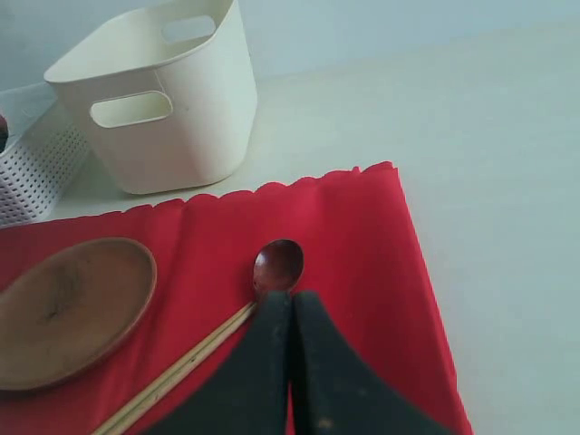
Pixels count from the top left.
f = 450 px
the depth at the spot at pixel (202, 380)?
29.6 centimeters.

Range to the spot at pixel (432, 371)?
26.2 centimeters.

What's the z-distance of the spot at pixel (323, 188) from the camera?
42.1 centimeters.

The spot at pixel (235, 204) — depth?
43.8 centimeters.

